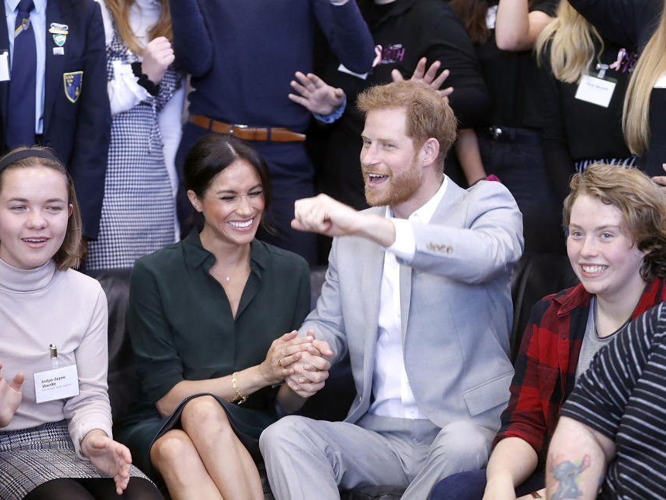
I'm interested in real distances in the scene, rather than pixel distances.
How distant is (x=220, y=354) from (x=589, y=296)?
5.09ft

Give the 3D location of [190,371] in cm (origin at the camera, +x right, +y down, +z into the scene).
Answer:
(-48, 41, 638)

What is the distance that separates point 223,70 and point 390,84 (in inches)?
59.0

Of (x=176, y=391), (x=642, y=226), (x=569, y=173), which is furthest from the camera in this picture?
(x=569, y=173)

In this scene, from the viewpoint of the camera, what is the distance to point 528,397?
533 cm

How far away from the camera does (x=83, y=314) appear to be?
5.80 meters

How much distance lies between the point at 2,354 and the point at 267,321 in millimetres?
1235

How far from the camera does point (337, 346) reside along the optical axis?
6.26 meters

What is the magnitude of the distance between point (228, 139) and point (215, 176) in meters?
0.18

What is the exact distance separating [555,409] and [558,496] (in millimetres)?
844

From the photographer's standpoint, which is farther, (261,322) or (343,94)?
(343,94)

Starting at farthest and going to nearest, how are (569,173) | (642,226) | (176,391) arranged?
(569,173) → (176,391) → (642,226)

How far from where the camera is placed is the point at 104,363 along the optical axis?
19.3 ft

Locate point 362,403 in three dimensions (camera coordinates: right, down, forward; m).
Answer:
(0.09, 0.49, 6.00)

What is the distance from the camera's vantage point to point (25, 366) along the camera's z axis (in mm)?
5537

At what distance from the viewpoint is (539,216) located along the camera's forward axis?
774 centimetres

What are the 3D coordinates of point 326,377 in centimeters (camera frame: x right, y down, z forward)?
(-2, 39, 583)

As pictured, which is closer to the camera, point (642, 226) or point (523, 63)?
point (642, 226)

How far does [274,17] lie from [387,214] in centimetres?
160

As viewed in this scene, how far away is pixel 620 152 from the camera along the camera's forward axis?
23.3ft

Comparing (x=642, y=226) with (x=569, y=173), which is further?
(x=569, y=173)

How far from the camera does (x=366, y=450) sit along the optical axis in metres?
5.73

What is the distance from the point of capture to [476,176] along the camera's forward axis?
26.2 feet
